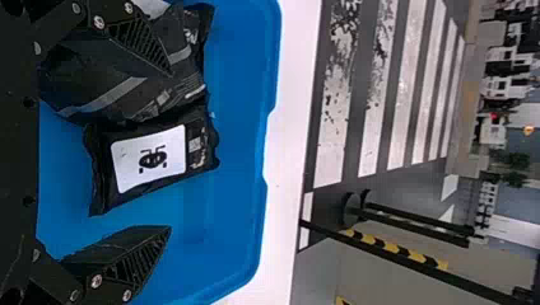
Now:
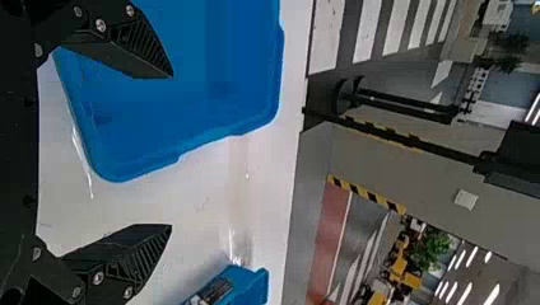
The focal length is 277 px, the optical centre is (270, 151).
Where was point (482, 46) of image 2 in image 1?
[484, 162]
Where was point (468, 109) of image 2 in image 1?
[484, 224]
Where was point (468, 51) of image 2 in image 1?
[471, 166]
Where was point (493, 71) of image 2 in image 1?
[502, 186]
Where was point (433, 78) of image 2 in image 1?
[442, 191]
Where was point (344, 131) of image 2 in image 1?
[352, 250]
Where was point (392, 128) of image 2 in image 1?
[405, 248]
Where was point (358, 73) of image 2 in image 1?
[364, 186]
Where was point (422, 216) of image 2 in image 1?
out of view
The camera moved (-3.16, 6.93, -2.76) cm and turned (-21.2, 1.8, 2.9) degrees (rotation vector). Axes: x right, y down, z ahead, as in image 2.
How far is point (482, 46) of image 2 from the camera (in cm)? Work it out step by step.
In image 1: (484, 162)
Lens distortion: small
Without the rotation = (484, 162) rotated by (21.2, -1.8, -2.9) degrees = (481, 46)
Parallax in x = 481 - 482 = -1 px, too small to triangulate
Depth by eye ≈ 606.8 cm
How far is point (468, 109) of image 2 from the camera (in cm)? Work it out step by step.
In image 1: (484, 224)
Lens distortion: small
Without the rotation = (484, 224) rotated by (21.2, -1.8, -2.9) degrees = (467, 109)
Parallax in x = 467 - 468 = -1 px, too small to triangulate
Depth by eye ≈ 1030.7 cm
